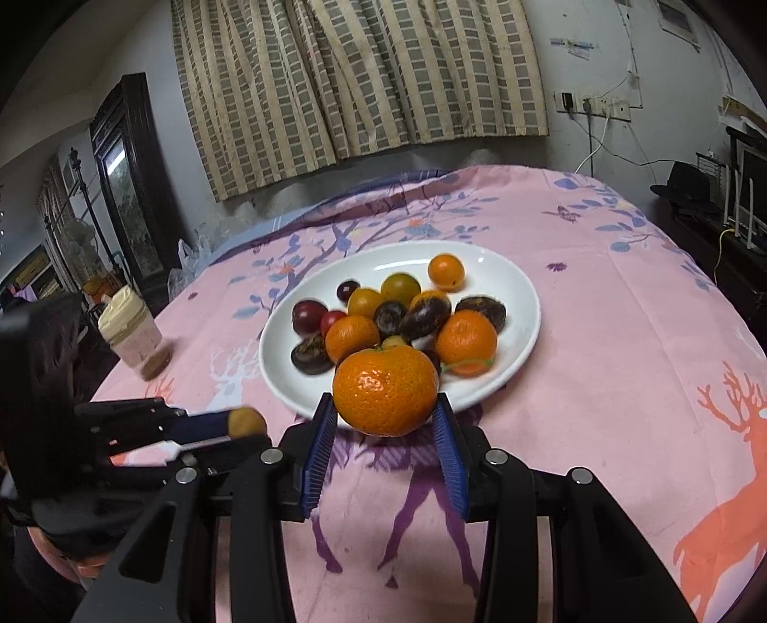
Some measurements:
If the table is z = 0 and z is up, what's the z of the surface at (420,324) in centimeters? 4.6 centimeters
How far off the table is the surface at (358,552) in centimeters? 0.0 centimeters
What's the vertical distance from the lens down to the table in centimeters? 17.9 centimeters
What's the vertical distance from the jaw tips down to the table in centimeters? 7.1 centimeters
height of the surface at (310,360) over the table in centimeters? 2.1 centimeters
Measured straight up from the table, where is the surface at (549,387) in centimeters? 0.0 centimeters
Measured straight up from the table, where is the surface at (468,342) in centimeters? 3.7 centimeters
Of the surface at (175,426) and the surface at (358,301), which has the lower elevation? the surface at (358,301)
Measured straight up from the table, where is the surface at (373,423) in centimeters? 8.4 centimeters
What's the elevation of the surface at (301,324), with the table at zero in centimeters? 3.0 centimeters
